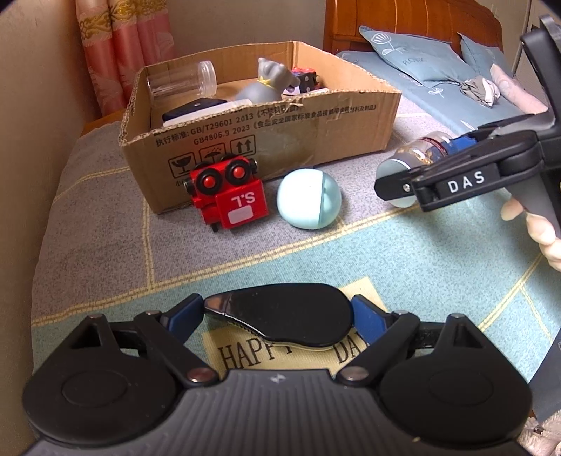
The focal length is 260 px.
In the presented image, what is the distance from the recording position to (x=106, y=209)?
0.699 ft

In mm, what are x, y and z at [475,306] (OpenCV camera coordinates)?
(161, 57, 161)

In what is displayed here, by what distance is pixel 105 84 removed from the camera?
37.5cm

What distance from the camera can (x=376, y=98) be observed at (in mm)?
202

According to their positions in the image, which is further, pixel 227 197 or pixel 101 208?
pixel 101 208

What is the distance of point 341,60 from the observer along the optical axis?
0.883 feet

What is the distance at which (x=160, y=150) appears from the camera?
16.5 cm

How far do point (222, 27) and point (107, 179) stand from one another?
1.066 metres

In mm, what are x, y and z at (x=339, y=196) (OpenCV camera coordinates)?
(51, -32, 208)

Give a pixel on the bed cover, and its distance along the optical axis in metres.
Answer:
[105,228], 0.200 metres

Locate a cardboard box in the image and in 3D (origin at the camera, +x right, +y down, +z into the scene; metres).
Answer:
(267, 137), at (-0.008, -0.078, 0.196)

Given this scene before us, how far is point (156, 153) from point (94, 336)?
0.434 ft

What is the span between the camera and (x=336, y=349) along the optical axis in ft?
0.492

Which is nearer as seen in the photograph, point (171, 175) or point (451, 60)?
point (171, 175)

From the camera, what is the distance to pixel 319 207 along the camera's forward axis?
0.192 metres

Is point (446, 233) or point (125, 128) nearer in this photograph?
point (125, 128)

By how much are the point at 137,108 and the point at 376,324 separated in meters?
0.274

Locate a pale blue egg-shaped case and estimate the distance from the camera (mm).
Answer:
[309,200], 194 mm

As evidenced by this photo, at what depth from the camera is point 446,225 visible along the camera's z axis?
8.30 inches

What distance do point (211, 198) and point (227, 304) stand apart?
78mm
